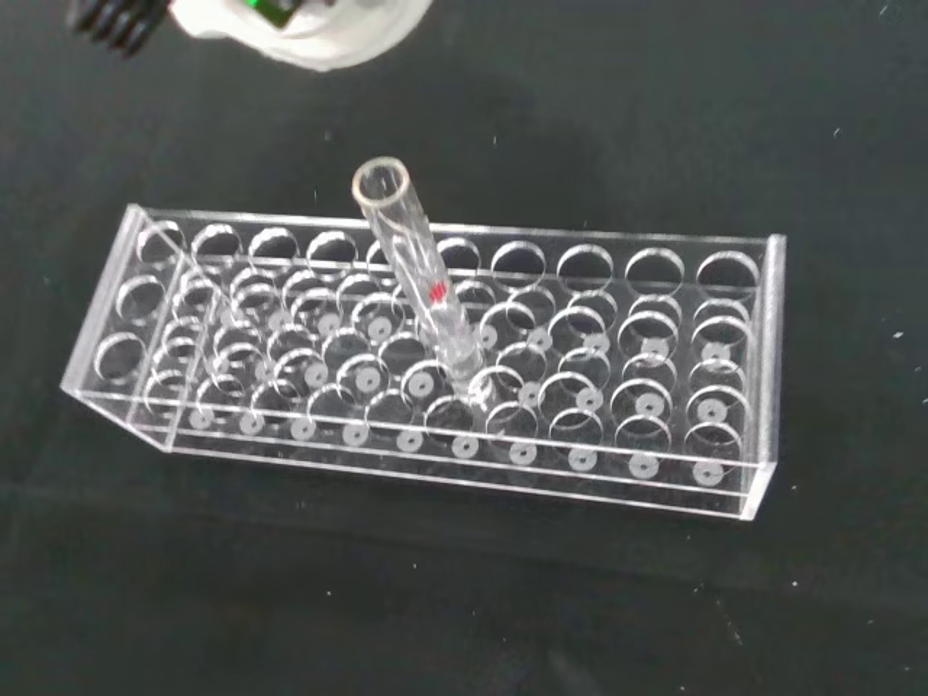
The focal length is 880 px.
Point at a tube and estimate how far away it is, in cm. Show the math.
Position in the image: (382, 187)
Opposite edges: (401, 283), (443, 263)
Size in the image = √((443 - 401)² + (283 - 263)²) = 47 px
Actual size ≈ 1.4 cm
Distance = focal length × actual size / size in the image = 880 × 1.4 / 47 = 26.2 cm
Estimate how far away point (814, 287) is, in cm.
36.2
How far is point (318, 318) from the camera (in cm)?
39.0
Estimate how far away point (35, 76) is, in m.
0.498
